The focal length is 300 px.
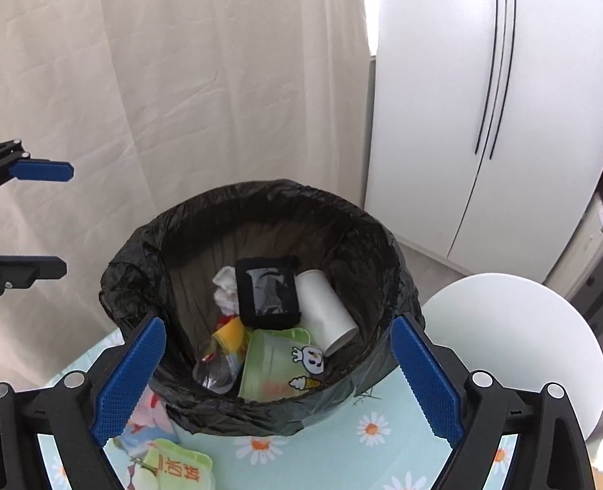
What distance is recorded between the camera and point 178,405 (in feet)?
0.537

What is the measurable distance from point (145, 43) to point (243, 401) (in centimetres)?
56.6

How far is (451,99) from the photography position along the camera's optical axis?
0.926 metres

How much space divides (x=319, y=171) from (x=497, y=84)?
29.19 inches

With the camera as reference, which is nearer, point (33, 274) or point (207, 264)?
point (33, 274)

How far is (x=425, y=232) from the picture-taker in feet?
4.512

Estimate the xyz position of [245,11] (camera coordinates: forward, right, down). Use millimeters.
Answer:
(512, -113, -519)

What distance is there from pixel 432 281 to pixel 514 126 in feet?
2.673

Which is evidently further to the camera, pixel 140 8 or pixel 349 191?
pixel 349 191

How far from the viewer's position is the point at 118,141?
453 millimetres

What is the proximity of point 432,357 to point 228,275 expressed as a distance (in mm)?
296

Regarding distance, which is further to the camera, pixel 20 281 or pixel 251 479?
pixel 251 479

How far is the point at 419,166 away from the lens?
1.197 m

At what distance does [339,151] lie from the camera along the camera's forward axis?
1099 mm

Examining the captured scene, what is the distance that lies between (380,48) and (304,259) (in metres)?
1.041

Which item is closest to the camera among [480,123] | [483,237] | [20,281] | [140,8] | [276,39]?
[20,281]

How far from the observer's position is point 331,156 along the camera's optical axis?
1047 mm

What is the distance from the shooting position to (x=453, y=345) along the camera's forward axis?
0.400 metres

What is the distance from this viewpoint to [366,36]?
92.6 cm

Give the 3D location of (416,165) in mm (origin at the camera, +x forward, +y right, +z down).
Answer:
(1203, 503, -338)

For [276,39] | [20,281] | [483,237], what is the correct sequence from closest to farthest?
[20,281]
[276,39]
[483,237]

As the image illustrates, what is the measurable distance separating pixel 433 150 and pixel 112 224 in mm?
1151

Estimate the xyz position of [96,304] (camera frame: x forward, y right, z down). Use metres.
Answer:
(0.545, -0.452, 0.137)
